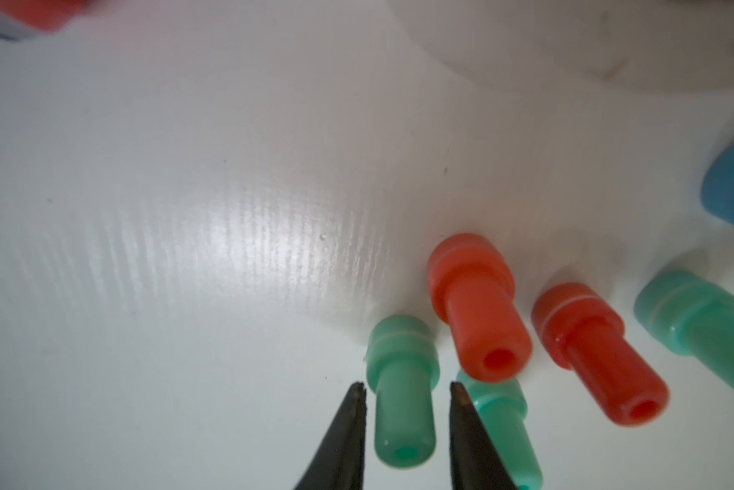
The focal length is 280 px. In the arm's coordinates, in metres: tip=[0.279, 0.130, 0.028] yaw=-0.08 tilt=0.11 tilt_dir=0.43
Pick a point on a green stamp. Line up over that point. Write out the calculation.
Green stamp: at (403, 409)
Going straight down, the gripper lands at: (409, 402)
Gap right in the picture ≈ -0.003 m
Gap up in the picture ≈ 0.009 m, ignoring height (the point only appears below the landing spot because of the viewpoint)
Picture right, in the arm's axes = (cos(yaw), sin(yaw)) = (cos(-0.08), sin(-0.08)) = (0.997, -0.080)
Picture up, in the arm's axes = (-sin(yaw), cos(yaw)) = (0.080, 0.997)
Move = gap right × picture right + gap up × picture up = -0.003 × (0.997, -0.080) + 0.009 × (0.080, 0.997) = (-0.002, 0.009) m
Goal = tip + move = (0.279, 0.130) + (-0.002, 0.009) = (0.277, 0.139) m
Length of the move = √((-0.002)² + 0.009²) = 0.009 m
Already lined up (within 0.02 m)? 0.009 < 0.02, so yes
